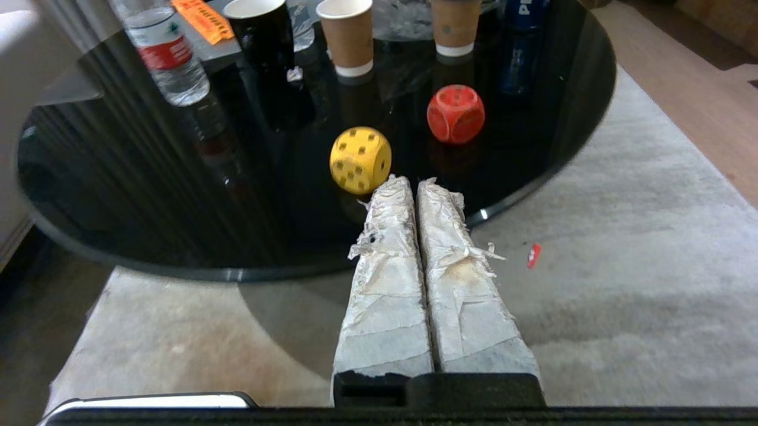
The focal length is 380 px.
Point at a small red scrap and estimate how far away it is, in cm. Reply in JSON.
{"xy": [533, 255], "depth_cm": 83.8}
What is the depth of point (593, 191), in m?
0.940
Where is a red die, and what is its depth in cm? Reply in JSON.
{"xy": [455, 114], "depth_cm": 41.9}
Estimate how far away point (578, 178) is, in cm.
97.2
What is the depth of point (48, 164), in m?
0.519
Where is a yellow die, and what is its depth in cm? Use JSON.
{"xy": [360, 160], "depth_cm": 37.8}
